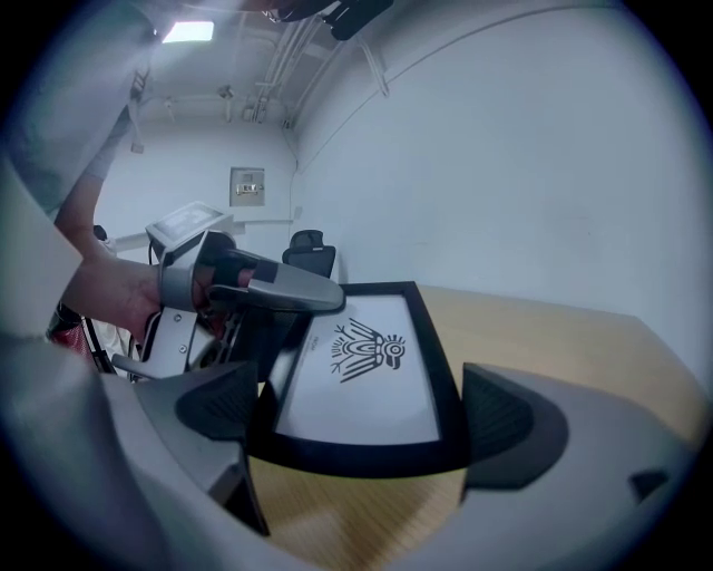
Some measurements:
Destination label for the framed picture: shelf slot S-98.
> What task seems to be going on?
Handling a picture frame with grippers
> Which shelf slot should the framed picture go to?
The framed picture should go to shelf slot S-98.
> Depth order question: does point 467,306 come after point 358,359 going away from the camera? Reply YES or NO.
YES.
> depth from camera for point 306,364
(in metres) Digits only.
0.098
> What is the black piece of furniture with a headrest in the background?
An office chair
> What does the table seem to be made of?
Light-coloured wood
